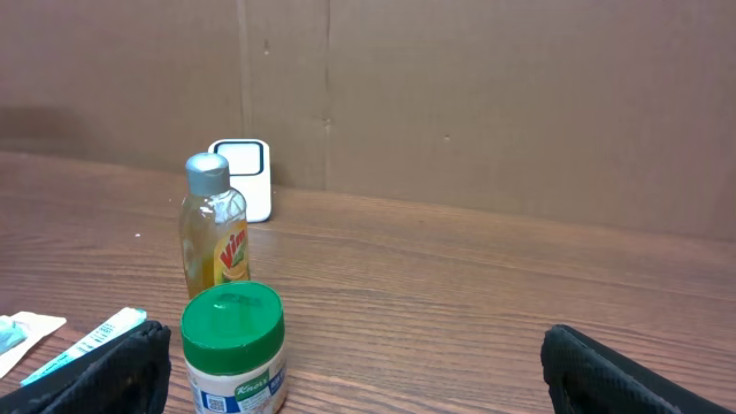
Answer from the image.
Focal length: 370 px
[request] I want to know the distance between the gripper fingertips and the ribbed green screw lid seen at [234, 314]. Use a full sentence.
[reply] Right now, the ribbed green screw lid seen at [234, 314] is 17.9 centimeters from the gripper tips.
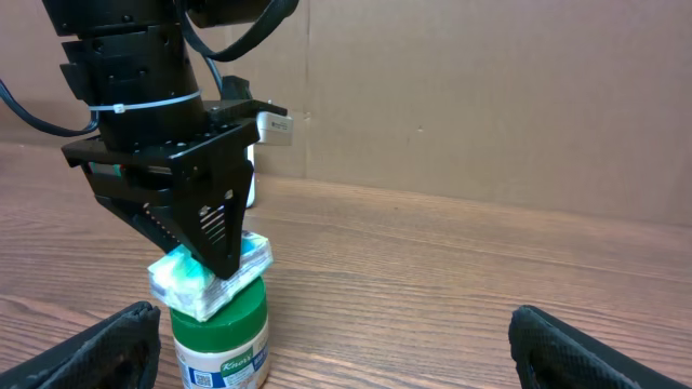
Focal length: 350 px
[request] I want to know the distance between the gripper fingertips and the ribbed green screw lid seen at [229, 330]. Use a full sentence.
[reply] Right now, the ribbed green screw lid seen at [229, 330] is 15.8 centimeters from the gripper tips.
